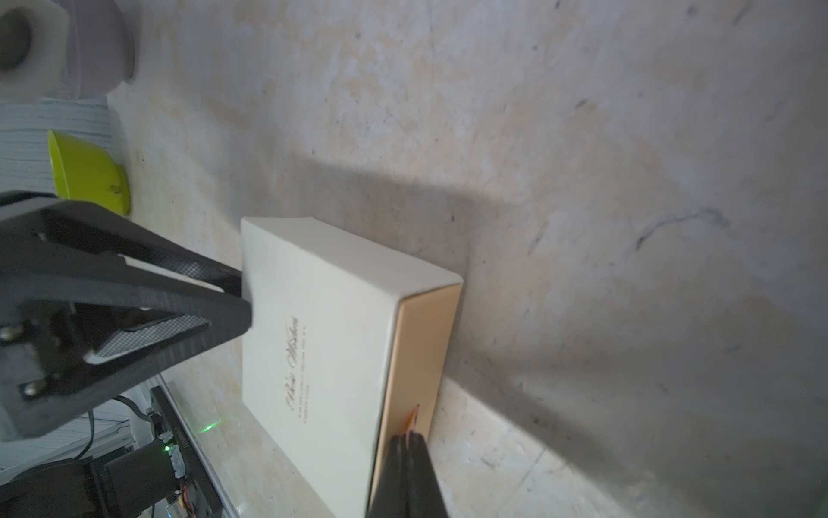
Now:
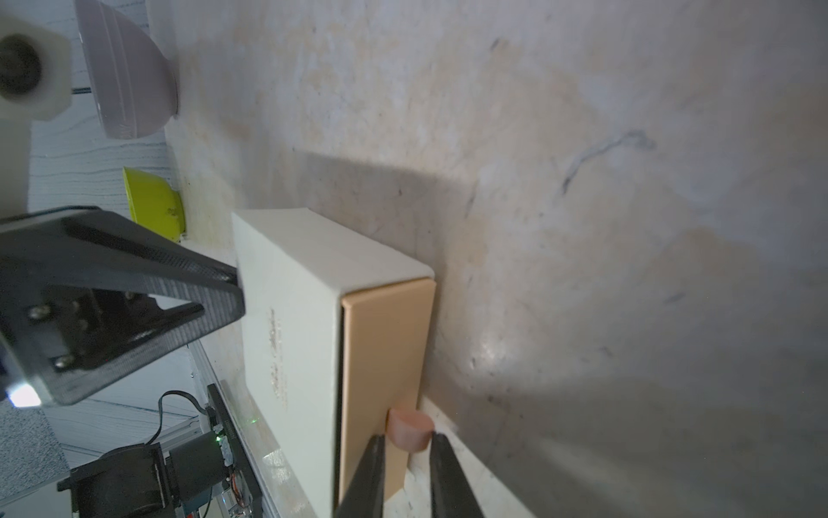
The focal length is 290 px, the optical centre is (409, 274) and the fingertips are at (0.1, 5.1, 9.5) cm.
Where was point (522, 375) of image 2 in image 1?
[573, 402]
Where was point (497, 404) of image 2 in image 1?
[542, 426]
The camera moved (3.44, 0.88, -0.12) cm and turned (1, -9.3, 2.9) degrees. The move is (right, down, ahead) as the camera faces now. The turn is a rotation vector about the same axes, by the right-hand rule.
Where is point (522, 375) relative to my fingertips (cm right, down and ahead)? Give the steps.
Match in image 1: (573, 402)
Lens distortion: small
Without the rotation = (573, 402) rotated by (-1, 9.3, -2.9) degrees = (651, 413)
Disparity in x = 651 - 522 = 129 px
Pixels from centre = 651 - 409 = 242 px
Depth = (focal length * move right - pixels from centre * move ahead) / disparity = (290 * 3.44 - 242 * (-0.12)) / 129 = (997.6 - (-29.04)) / 129 = 1026.64 / 129 = 8.0 cm
Right of the camera ~ 3.1 cm
Down from the camera ~ 2.6 cm
From the fingertips = (right, down, depth) - fingertips = (3.1, 2.6, 8.0) - (0.1, 5.1, 9.5) = (3.0, -2.5, -1.5) cm
Is that point where the fingertips would close? no
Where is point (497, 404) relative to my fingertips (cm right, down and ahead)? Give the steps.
Match in image 1: (542, 426)
Lens distortion: small
Without the rotation = (542, 426) rotated by (-1, 9.3, -2.9) degrees = (615, 439)
Disparity in x = 615 - 497 = 118 px
Pixels from centre = 615 - 409 = 206 px
Depth = (focal length * move right - pixels from centre * move ahead) / disparity = (290 * 3.44 - 206 * (-0.12)) / 118 = (997.6 - (-24.72)) / 118 = 1022.32 / 118 = 8.7 cm
Right of the camera ~ 2.6 cm
Down from the camera ~ 3.6 cm
From the fingertips = (right, down, depth) - fingertips = (2.6, 3.6, 8.7) - (0.1, 5.1, 9.5) = (2.5, -1.5, -0.8) cm
Is that point where the fingertips would close? maybe
